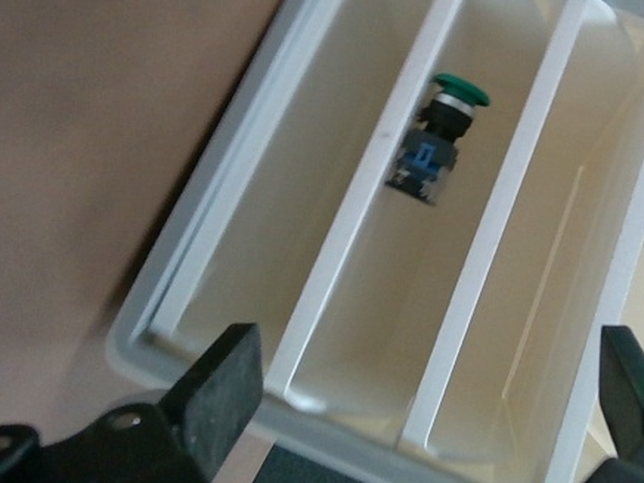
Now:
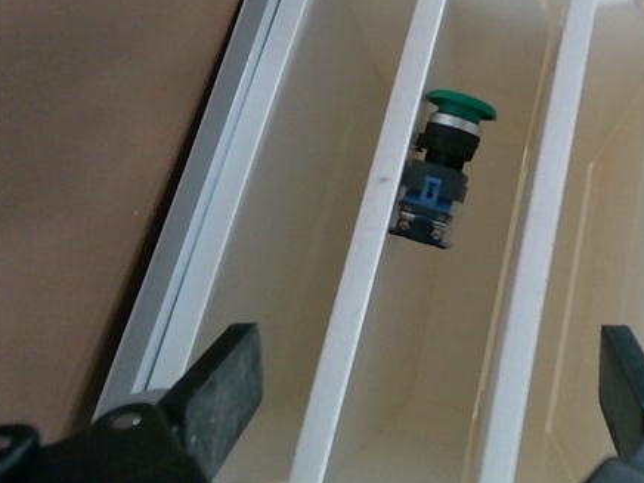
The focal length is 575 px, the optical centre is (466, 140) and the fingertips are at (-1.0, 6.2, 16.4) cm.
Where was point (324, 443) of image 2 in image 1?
[296, 354]
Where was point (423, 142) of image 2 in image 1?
[425, 115]
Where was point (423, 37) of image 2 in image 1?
[435, 28]
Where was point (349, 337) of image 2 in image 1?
[336, 260]
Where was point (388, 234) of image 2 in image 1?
[384, 184]
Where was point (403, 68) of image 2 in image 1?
[415, 51]
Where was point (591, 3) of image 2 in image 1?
[577, 21]
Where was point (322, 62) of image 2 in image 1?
[352, 37]
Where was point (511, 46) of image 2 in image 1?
[513, 47]
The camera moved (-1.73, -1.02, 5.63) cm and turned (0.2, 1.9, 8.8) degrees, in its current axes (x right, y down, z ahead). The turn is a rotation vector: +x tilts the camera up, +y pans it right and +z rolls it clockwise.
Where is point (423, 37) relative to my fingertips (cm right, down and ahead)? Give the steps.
Same point in image 1: (435, 28)
Lens distortion: small
Without the rotation = (435, 28) rotated by (-0.2, -1.9, -8.8) degrees = (399, 37)
Parallax in x = 399 - 423 = -24 px
Pixels from centre = 399 - 466 = -67 px
Depth = (focal length × move right - pixels from centre × move ahead) / parallax = (575 × (-1.73) - (-67) × 5.63) / (-24) = (-994.75 - (-377.21)) / (-24) = -617.54 / (-24) = 25.7 cm
Right of the camera = (x - centre x) × depth / focal length = (423 - 466) × 25.7 / 575 = -1.9 cm
Down from the camera = (y - centre y) × depth / focal length = (37 - 140) × 25.7 / 575 = -4.6 cm
From the fingertips = (right, down, depth) - fingertips = (-1.9, -4.6, 25.7) - (-1.0, 6.2, 16.4) = (-0.9, -10.8, 9.3) cm
If I closed now, would that point be between the fingertips? no
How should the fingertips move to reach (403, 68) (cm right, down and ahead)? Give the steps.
Same point in image 1: (415, 51)
Lens distortion: small
Without the rotation = (415, 51) rotated by (-0.2, -1.9, -8.8) degrees = (383, 63)
Parallax in x = 383 - 403 = -20 px
Pixels from centre = 383 - 466 = -83 px
Depth = (focal length × move right - pixels from centre × move ahead) / parallax = (575 × (-1.73) - (-83) × 5.63) / (-20) = (-994.75 - (-467.29)) / (-20) = -527.46 / (-20) = 26.4 cm
Right of the camera = (x - centre x) × depth / focal length = (403 - 466) × 26.4 / 575 = -2.9 cm
Down from the camera = (y - centre y) × depth / focal length = (68 - 140) × 26.4 / 575 = -3.3 cm
From the fingertips = (right, down, depth) - fingertips = (-2.9, -3.3, 26.4) - (-1.0, 6.2, 16.4) = (-1.9, -9.5, 10.0) cm
If I closed now, would that point be between the fingertips? no
